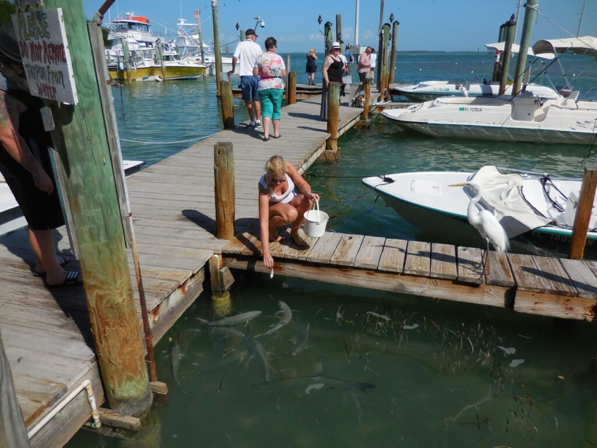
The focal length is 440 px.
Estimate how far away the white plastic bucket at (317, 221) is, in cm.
435.9
